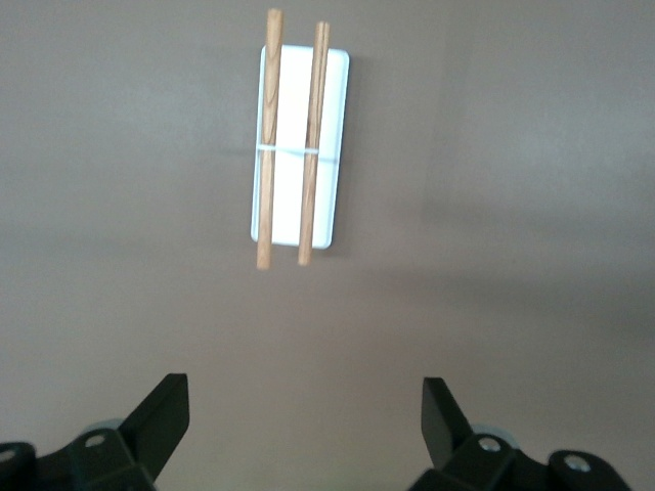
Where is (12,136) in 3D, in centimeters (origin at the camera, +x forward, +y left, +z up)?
(50.6, 40.9, 14.6)

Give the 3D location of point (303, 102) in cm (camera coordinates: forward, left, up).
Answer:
(48.1, 3.3, 17.9)

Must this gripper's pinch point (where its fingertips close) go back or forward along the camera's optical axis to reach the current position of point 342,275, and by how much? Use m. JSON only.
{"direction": "forward", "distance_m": 0.365}

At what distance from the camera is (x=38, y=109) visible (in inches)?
19.60

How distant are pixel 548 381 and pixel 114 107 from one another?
68.2cm

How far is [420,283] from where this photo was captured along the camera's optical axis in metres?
0.53

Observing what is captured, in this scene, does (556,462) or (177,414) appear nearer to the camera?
(556,462)

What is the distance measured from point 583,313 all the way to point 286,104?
1.556 ft

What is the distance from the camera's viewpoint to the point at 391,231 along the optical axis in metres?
0.51

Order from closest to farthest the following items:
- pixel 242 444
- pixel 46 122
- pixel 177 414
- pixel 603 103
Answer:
1. pixel 177 414
2. pixel 603 103
3. pixel 46 122
4. pixel 242 444

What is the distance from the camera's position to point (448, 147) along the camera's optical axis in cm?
48.8

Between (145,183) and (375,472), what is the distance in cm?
52.7

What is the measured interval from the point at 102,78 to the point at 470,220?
494 millimetres

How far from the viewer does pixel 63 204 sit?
1.716 feet

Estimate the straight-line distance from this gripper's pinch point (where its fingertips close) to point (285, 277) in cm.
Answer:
37.4

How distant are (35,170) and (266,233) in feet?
1.16

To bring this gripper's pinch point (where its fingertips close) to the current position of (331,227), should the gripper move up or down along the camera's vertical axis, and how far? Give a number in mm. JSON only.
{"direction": "up", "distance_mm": 90}

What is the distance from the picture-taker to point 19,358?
57.4cm

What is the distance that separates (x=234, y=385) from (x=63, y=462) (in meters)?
0.49

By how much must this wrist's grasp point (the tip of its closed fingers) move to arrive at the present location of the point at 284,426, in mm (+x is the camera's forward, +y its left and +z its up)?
(418, 59, -198)

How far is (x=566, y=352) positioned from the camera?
21.20 inches

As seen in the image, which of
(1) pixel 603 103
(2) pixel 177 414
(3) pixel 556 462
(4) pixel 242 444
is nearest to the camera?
(3) pixel 556 462

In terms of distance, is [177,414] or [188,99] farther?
[188,99]

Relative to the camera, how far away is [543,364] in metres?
0.54

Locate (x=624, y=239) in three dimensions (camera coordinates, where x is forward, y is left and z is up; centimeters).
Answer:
(50.3, -37.7, 1.3)

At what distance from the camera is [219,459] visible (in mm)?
600
